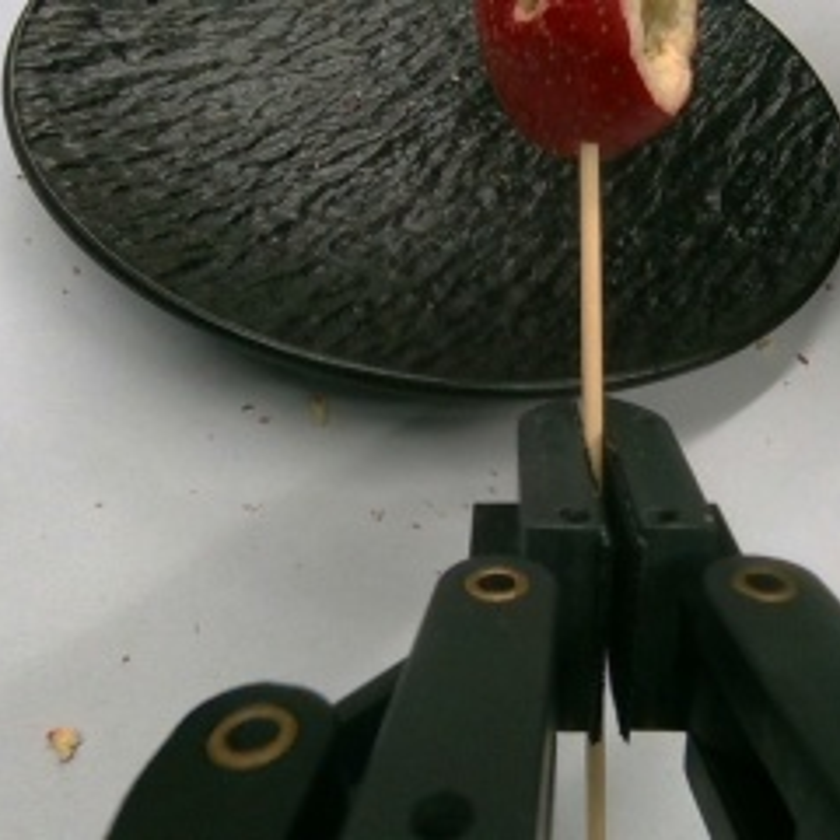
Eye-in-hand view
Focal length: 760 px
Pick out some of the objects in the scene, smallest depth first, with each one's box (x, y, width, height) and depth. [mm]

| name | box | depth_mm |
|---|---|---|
| red apple | [476, 0, 220, 158] | 103 |
| brown crumb | [46, 728, 38, 35] | 115 |

